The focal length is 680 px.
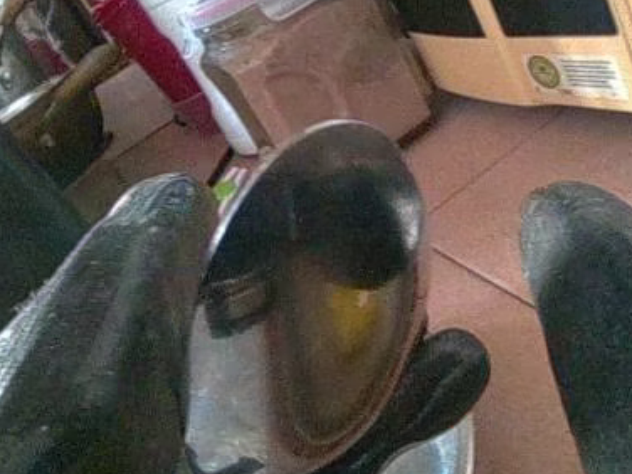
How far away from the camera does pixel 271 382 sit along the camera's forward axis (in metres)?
0.120

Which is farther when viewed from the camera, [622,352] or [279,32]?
[279,32]

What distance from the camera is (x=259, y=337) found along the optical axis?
11.8cm

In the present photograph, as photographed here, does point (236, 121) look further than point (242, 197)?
Yes

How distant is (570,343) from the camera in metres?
0.085

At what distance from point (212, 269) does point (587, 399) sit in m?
0.057

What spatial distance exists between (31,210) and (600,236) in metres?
0.426

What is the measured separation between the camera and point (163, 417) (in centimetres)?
7.3

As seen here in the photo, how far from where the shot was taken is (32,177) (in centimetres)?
45.2

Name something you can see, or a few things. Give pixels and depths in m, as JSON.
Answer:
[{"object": "shiny metal spoon", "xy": [308, 296], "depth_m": 0.127}]

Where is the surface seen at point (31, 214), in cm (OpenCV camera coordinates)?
(-18.7, -1.5, 44.2)

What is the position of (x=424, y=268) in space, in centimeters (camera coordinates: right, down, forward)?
(2.4, 0.7, 14.8)

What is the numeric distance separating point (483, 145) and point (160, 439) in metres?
0.359

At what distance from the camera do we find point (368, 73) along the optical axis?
42.0cm

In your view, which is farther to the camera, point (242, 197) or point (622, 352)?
point (242, 197)

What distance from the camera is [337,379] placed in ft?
0.428

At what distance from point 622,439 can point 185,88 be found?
64.2cm

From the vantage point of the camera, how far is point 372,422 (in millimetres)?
137
